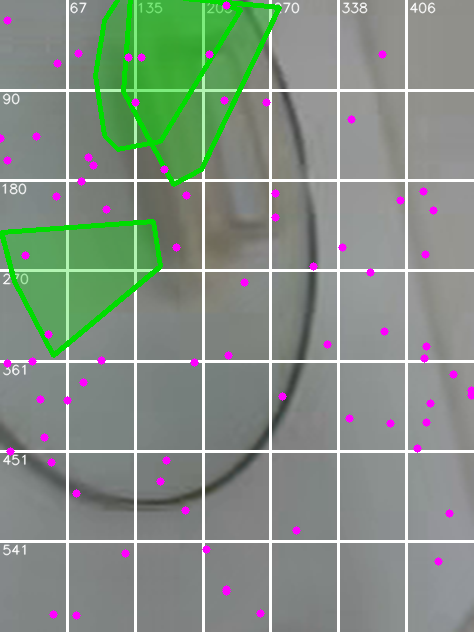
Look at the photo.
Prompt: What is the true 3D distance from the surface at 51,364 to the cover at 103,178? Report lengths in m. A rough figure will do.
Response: 0.08 m

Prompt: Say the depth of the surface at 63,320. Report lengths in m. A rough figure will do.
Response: 0.39 m

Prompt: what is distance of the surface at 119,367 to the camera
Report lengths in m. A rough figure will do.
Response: 0.42 m

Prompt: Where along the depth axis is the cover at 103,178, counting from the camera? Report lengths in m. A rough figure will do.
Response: 0.42 m

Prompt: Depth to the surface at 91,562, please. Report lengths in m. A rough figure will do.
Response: 0.39 m

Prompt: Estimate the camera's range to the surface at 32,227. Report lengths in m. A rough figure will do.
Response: 0.39 m

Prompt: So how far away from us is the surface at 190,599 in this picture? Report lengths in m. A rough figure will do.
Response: 0.43 m

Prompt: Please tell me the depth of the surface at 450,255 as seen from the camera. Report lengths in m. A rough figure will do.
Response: 0.65 m

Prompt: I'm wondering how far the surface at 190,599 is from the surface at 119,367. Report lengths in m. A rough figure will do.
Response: 0.10 m

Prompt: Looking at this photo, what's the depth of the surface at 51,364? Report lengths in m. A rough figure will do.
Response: 0.39 m

